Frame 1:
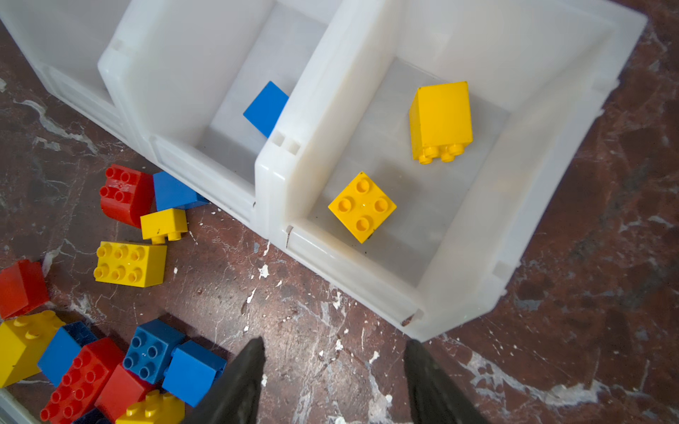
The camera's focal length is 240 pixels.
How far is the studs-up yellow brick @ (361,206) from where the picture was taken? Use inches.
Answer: Somewhere near 6.0 in.
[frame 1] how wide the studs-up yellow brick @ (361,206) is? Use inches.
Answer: 1.2 in, roughly.
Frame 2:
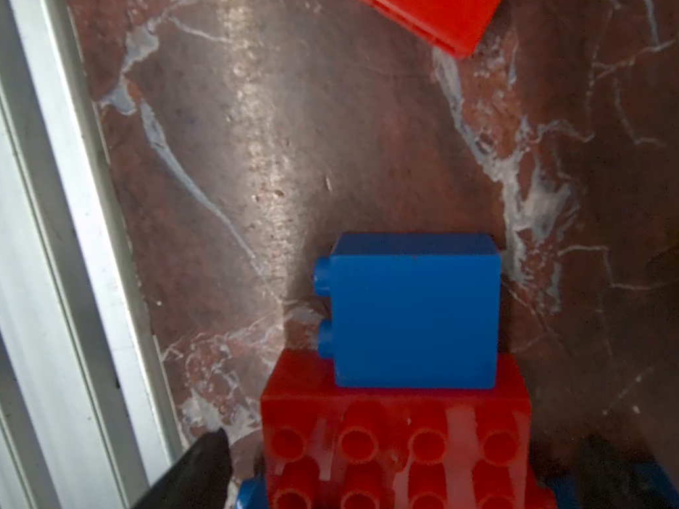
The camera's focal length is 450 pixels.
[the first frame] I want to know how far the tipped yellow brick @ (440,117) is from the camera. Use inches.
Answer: 6.3 in, roughly.
